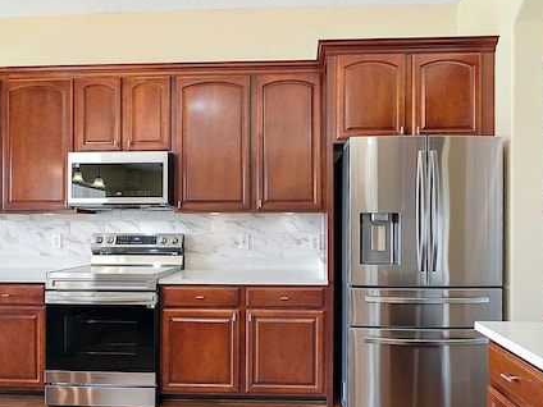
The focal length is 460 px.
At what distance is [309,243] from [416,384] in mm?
1339

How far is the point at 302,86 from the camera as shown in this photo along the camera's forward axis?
10.6 feet

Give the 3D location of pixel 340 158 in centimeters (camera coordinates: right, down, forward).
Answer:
(48, -31, 319)

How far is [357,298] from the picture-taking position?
2.66 meters

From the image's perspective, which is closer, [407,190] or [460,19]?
[407,190]

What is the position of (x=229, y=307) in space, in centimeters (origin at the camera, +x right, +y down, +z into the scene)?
(-27, 69, 301)

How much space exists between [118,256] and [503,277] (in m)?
2.74

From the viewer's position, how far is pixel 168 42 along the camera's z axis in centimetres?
375

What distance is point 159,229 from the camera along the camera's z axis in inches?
145

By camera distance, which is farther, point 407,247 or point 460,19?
point 460,19

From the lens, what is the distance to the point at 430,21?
3.60 meters

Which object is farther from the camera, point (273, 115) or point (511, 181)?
point (273, 115)

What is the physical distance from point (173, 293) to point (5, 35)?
2.63m

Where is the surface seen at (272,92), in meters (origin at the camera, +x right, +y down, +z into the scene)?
(0.01, -0.78, 3.27)

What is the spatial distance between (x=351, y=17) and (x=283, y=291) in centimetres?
221

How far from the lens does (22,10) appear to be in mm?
3731

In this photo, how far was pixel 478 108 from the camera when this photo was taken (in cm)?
283

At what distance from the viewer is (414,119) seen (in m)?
2.88

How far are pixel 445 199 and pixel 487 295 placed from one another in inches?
23.8

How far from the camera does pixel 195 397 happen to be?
307cm

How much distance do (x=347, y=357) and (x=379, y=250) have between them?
0.68 m
